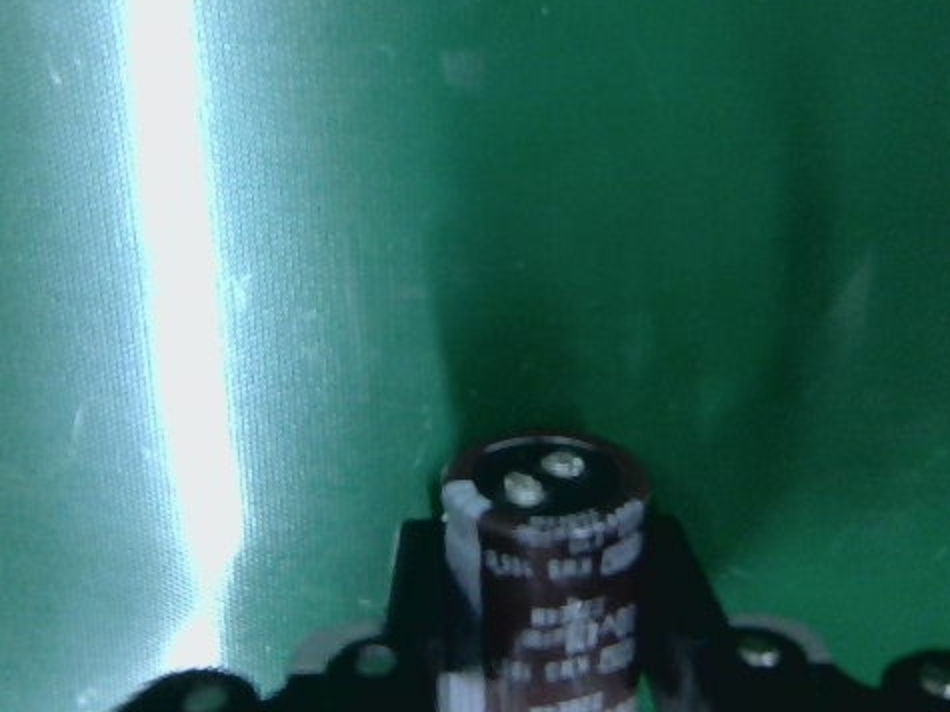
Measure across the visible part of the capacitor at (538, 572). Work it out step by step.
Real size ≈ 2.7 cm
Edges: (450, 572), (638, 574)
Size in the image = sqrt((638 - 450)^2 + (574 - 572)^2) = 188 px
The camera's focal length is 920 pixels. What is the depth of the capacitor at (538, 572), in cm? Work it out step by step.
Distance from the camera = focal length * real size / size in the image = 920 * 2.7 / 188 = 13.2 cm
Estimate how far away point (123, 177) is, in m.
0.15
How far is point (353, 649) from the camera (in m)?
0.11
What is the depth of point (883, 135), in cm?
13.2
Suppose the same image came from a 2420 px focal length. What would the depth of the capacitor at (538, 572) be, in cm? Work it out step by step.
Distance from the camera = focal length * real size / size in the image = 2420 * 2.7 / 188 = 34.8 cm
